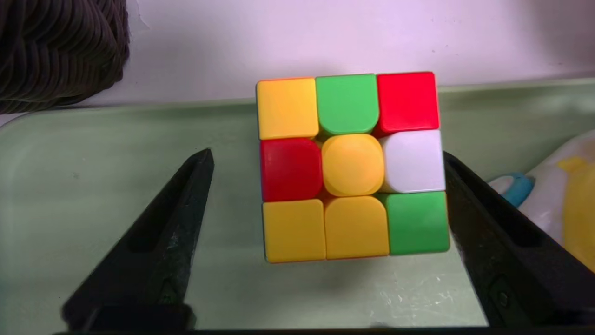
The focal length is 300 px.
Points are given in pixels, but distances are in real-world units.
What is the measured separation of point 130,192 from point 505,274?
154 millimetres

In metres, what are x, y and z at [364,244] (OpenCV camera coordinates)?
(0.021, 0.023, 0.089)

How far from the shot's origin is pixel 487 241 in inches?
3.22

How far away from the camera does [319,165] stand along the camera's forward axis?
0.091 metres

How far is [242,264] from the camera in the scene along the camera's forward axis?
0.144m

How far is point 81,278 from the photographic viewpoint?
0.477 ft

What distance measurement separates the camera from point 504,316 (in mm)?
76

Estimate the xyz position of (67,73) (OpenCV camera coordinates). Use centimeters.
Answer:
(-8.3, -3.4, 10.9)

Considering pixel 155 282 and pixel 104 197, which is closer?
pixel 155 282

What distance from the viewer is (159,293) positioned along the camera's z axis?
7.1cm

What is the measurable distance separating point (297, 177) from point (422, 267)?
0.091 metres

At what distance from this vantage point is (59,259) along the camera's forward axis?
14.6 centimetres

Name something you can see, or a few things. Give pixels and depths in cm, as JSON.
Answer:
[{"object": "multicoloured puzzle cube", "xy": [351, 167], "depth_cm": 9.1}]

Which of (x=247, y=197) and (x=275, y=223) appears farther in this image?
(x=247, y=197)

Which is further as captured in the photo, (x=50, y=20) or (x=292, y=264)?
(x=292, y=264)

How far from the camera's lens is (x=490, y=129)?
14.6cm

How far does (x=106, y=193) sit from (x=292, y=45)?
0.119 meters
